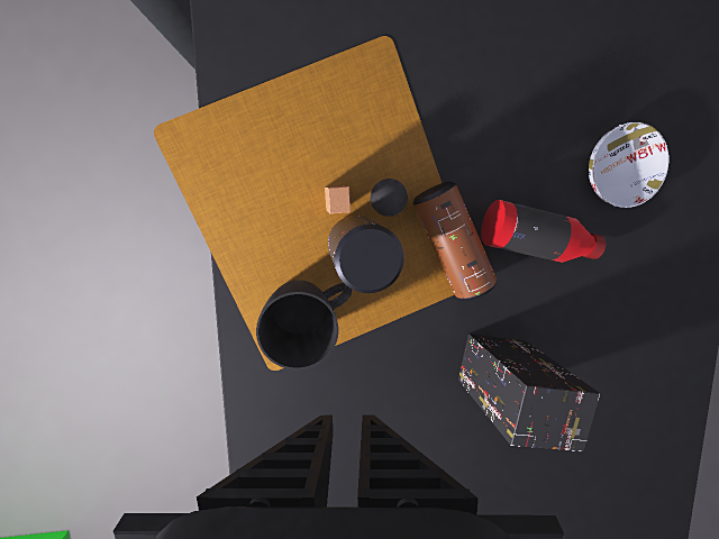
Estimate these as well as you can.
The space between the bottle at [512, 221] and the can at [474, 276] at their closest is 0.6 centimetres.
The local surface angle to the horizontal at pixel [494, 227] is 90 degrees.
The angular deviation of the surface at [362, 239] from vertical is 90 degrees.
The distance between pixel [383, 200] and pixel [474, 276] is 13.6 centimetres.
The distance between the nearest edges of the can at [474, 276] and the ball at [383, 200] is 0.7 centimetres.
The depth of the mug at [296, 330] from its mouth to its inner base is 8.5 centimetres.
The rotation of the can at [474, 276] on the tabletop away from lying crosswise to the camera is 63 degrees.
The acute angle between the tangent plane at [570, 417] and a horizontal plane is 0 degrees.
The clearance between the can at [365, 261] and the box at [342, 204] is 1.0 centimetres.
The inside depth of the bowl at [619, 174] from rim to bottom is 2.7 centimetres.
